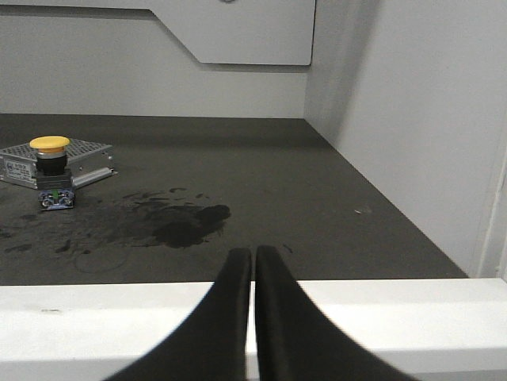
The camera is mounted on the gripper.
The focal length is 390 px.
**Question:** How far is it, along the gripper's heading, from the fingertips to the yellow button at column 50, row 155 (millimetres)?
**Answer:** Something like 298 millimetres.

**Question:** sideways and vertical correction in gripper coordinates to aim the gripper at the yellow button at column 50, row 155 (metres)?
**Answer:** It's 0.211 metres to the left and 0.057 metres down.

